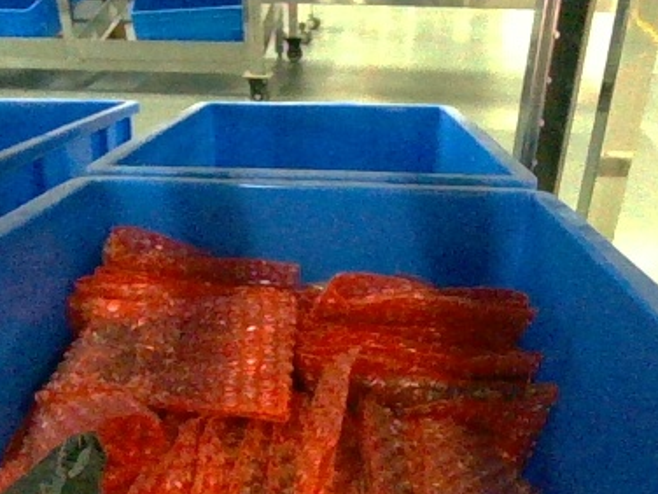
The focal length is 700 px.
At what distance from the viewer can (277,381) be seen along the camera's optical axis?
380 mm

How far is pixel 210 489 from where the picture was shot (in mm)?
307

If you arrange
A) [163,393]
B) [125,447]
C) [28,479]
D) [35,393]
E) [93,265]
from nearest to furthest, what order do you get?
[28,479]
[125,447]
[163,393]
[35,393]
[93,265]

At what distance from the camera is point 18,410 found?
397 millimetres

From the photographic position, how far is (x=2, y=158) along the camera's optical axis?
60.0cm

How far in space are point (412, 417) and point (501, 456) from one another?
2.17 inches

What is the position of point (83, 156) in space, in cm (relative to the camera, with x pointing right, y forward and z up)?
(-27.4, 78.8, 9.9)

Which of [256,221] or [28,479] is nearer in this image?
[28,479]

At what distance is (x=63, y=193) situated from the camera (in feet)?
1.56

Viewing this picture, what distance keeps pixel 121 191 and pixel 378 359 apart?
0.24m

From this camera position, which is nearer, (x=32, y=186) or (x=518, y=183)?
(x=518, y=183)

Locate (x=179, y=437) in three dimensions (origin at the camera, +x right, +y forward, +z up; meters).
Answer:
(-0.075, 0.343, -0.095)

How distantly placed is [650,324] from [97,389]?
27.6 cm

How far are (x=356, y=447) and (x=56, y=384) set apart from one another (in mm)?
175

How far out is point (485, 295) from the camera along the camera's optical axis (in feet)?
1.50

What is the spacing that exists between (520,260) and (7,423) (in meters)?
0.36

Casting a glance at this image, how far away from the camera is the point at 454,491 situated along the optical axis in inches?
14.17

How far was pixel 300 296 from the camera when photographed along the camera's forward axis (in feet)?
1.54

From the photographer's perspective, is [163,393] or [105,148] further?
[105,148]

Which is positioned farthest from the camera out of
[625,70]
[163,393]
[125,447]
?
[625,70]

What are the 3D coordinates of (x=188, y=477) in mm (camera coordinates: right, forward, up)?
(-65, 313, -106)

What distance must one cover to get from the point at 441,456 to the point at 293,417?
87mm

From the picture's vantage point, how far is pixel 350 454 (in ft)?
1.24
